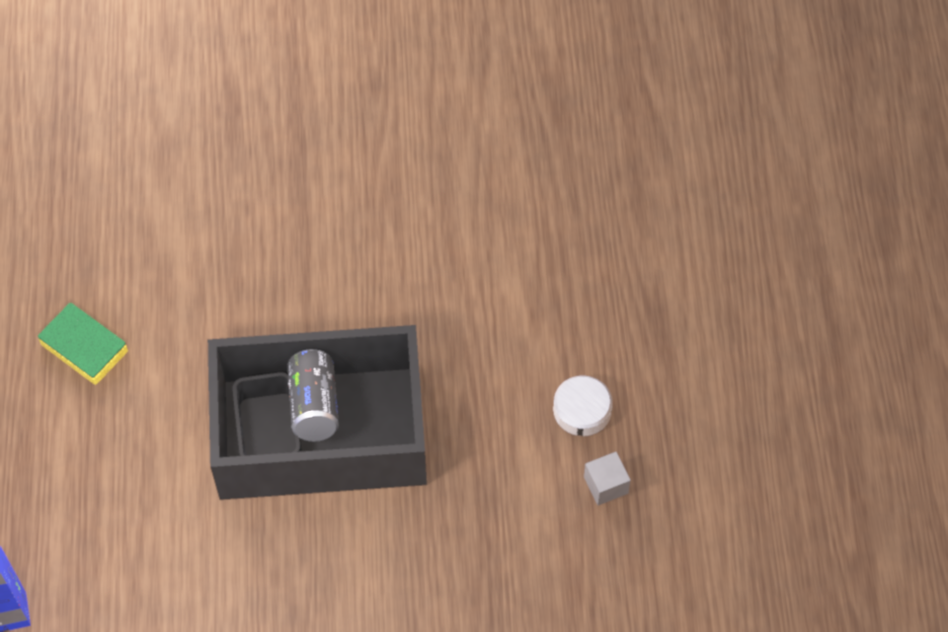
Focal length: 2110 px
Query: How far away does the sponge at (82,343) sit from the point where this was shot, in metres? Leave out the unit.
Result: 3.13
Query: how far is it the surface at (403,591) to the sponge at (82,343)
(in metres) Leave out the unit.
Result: 0.61
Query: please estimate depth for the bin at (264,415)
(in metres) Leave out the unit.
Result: 3.10
